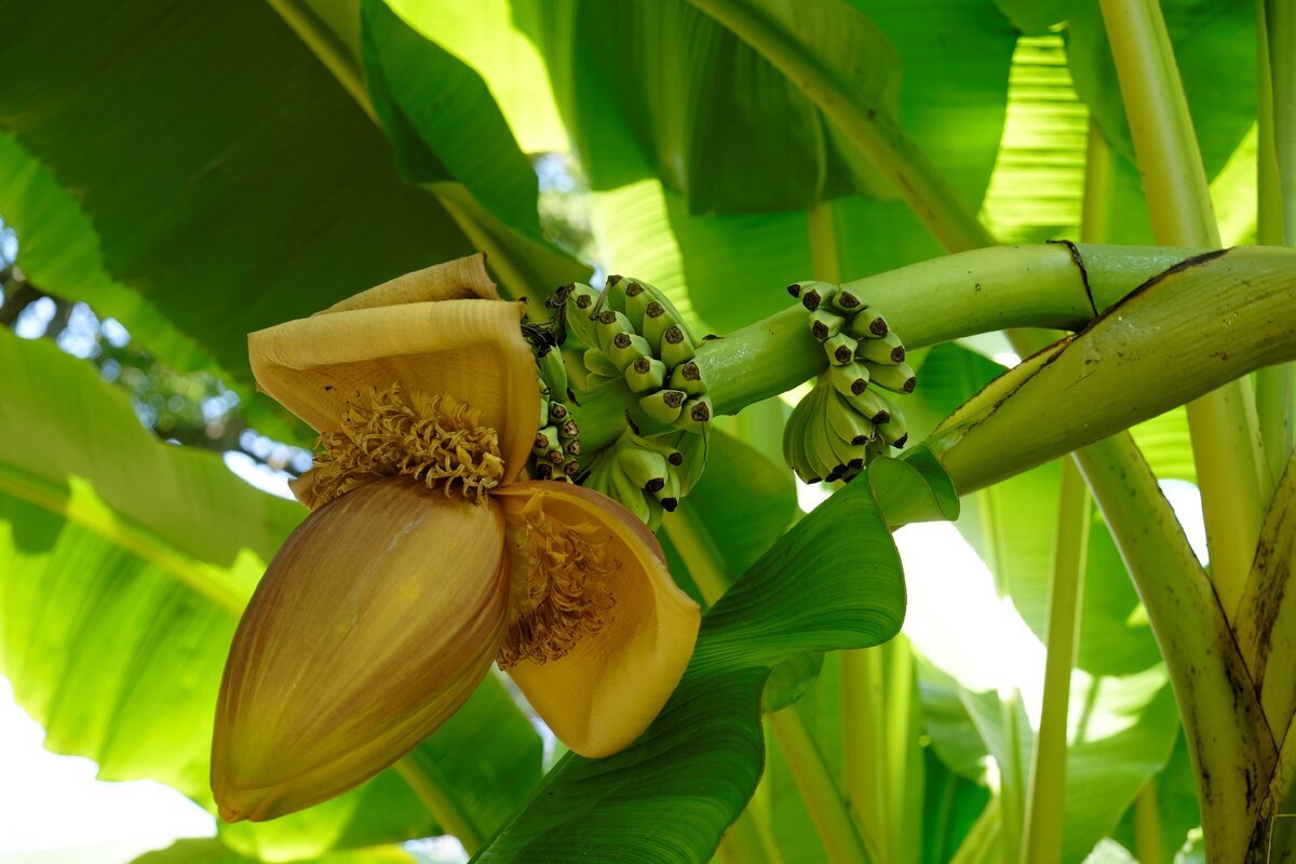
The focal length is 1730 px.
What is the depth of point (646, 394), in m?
0.807
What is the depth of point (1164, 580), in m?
1.041
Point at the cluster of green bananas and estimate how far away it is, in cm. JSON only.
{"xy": [848, 389], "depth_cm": 82.7}
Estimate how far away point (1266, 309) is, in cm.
85.6
